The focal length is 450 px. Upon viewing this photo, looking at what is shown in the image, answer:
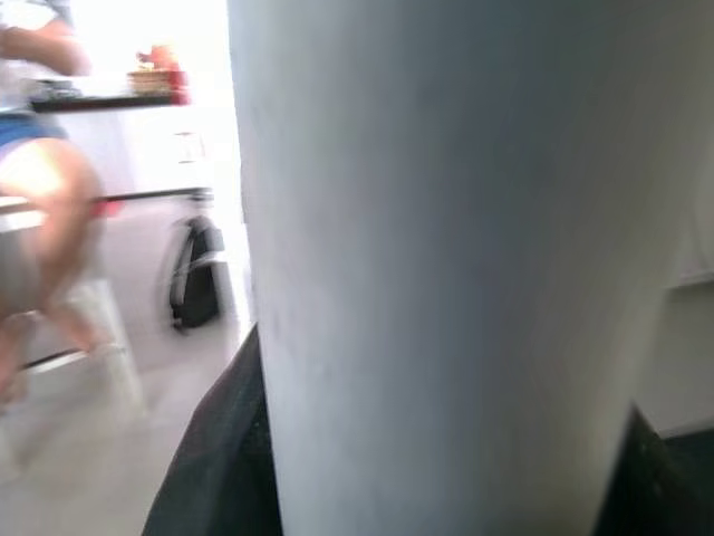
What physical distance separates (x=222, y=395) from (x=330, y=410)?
0.02 metres

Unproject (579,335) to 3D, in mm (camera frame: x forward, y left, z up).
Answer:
(53, -27, -9)

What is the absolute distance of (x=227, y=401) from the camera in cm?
6.4

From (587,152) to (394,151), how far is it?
20mm

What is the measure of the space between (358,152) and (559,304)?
1.12 inches

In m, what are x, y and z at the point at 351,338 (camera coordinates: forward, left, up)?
(0.054, 0.001, -0.009)

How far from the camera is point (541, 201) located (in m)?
0.05

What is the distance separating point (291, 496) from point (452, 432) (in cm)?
2.4

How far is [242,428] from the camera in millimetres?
62

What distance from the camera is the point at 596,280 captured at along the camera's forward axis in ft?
0.17

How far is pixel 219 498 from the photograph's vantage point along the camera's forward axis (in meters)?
0.06

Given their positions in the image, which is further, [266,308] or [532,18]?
[266,308]

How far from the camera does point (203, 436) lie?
0.06m

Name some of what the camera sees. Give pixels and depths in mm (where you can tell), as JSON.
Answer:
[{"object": "leg", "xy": [445, 268], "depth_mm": 49}, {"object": "seated person", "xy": [32, 168]}]

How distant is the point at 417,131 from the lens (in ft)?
0.15

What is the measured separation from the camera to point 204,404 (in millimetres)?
66
